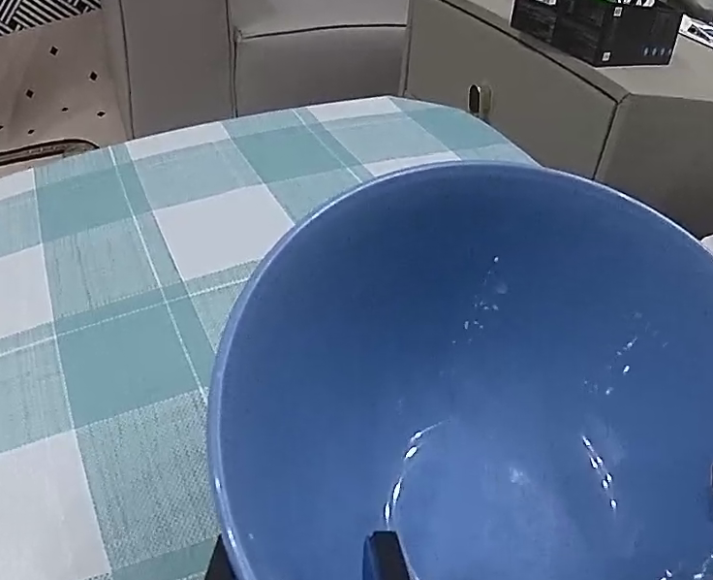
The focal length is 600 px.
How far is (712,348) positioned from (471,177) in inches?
3.78

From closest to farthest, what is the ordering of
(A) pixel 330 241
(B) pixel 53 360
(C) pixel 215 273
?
(A) pixel 330 241
(B) pixel 53 360
(C) pixel 215 273

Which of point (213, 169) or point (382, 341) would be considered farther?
point (213, 169)

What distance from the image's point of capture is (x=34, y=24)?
4.459ft

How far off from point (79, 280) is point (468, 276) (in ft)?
0.749

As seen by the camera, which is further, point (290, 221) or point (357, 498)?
point (290, 221)

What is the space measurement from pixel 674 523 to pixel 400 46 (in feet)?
3.335

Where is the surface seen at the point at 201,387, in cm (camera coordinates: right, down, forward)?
(-7.1, 4.4, 26.4)

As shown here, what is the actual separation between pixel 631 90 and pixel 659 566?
1.582 feet

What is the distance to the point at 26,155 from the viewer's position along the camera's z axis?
1294 mm

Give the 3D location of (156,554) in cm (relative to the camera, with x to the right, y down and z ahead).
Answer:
(-7.6, 9.9, 20.1)

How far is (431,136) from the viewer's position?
468 mm

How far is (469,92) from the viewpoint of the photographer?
75.0cm

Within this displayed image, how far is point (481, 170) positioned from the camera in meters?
0.178

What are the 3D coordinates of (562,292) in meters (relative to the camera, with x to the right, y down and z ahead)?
(0.069, -0.001, 0.193)

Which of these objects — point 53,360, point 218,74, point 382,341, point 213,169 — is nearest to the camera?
point 382,341

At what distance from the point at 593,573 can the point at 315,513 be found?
98mm

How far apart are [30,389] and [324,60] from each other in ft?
2.900

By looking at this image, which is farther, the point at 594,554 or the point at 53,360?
the point at 53,360

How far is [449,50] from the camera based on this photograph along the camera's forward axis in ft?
2.498

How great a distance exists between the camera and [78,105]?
1.516m

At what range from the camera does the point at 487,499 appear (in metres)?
0.183

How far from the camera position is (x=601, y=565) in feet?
0.549
